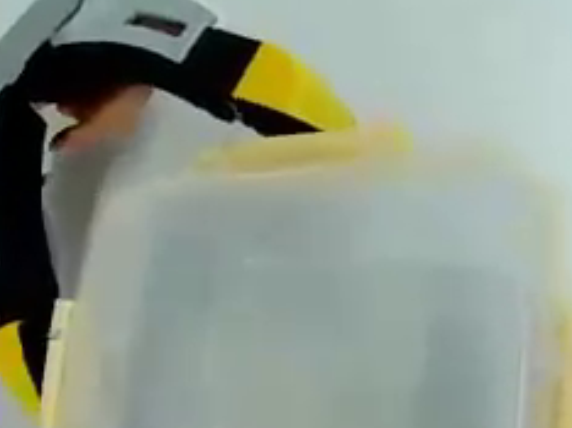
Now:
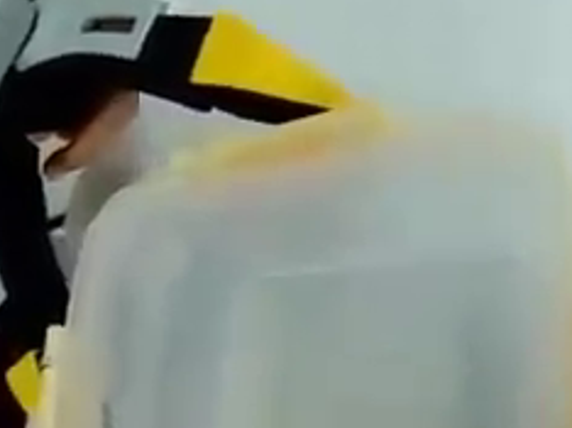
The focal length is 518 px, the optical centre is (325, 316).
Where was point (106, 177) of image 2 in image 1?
[100, 154]
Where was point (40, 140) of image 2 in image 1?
[43, 112]
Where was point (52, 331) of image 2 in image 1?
[60, 305]
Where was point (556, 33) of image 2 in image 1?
[546, 69]
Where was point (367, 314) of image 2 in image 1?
[355, 313]
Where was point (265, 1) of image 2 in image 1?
out of view
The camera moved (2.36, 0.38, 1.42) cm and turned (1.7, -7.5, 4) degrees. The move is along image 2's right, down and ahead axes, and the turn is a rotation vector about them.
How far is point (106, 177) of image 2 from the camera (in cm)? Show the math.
Same point in image 1: (100, 154)
Lens distortion: too large to triangulate
Depth: about 29.3 cm
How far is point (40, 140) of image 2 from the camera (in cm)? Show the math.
Same point in image 1: (43, 112)
Lens distortion: too large to triangulate
Depth: about 18.9 cm
